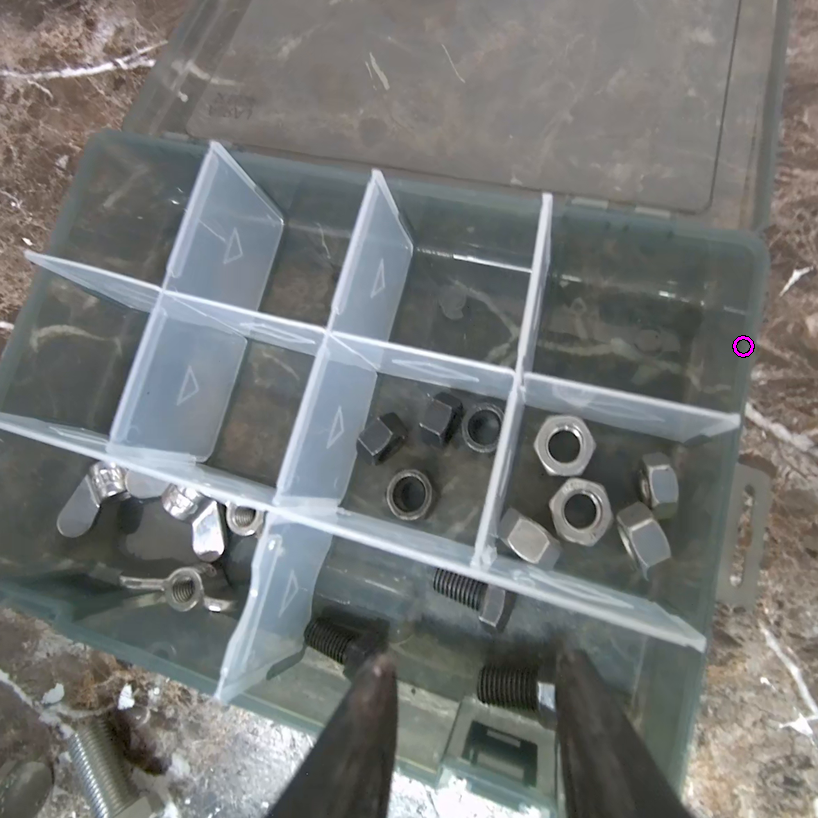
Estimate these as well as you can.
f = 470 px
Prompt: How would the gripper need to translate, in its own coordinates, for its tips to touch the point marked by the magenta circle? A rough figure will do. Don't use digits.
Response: right by nine centimetres, up by three centimetres, forward by nine centimetres

